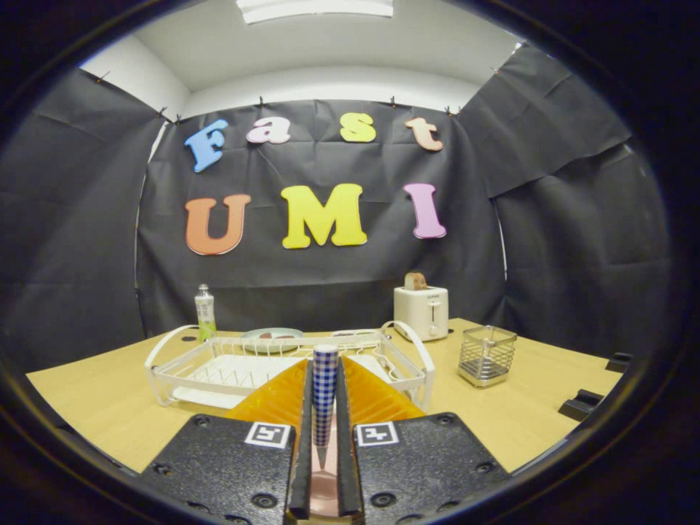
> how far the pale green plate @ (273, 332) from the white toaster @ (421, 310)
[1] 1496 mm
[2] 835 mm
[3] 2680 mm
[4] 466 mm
4
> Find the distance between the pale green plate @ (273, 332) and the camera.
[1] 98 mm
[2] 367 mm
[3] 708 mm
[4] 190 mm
3
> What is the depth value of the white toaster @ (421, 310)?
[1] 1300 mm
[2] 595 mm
2
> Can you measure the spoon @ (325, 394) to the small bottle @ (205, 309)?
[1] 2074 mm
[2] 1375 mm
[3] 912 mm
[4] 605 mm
4
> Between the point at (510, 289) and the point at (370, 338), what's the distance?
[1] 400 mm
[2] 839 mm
2
